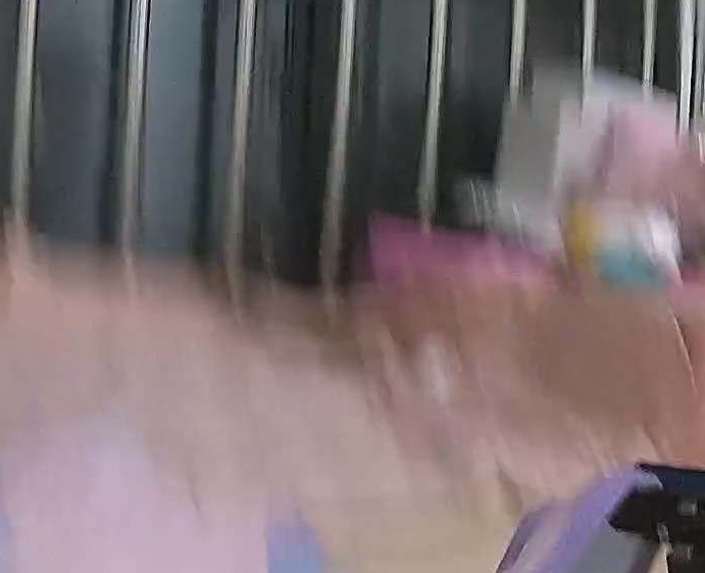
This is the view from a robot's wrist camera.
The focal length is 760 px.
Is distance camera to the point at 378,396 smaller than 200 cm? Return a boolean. True
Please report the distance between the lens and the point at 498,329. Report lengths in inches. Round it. 29
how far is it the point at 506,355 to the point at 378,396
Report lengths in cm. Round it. 15
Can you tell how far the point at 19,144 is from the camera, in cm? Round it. 81
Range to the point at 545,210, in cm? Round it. 92
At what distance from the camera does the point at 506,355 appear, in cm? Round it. 73
